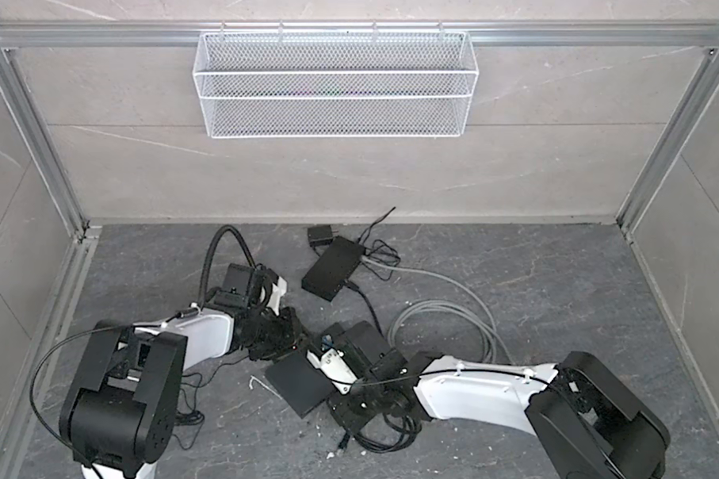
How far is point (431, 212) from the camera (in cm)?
125.7
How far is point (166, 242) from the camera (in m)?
1.214
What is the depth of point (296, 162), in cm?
116.4
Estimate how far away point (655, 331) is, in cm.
107.0
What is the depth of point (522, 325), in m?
1.069
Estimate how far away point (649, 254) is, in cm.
123.8
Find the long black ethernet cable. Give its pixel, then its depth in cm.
(347, 281), 112.4 cm
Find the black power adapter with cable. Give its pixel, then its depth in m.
(319, 235), 1.200 m
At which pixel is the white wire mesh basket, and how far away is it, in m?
(241, 94), 0.959 m
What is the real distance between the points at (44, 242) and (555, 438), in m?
1.045
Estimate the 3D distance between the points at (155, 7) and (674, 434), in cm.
108.0
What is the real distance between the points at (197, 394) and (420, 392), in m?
0.443
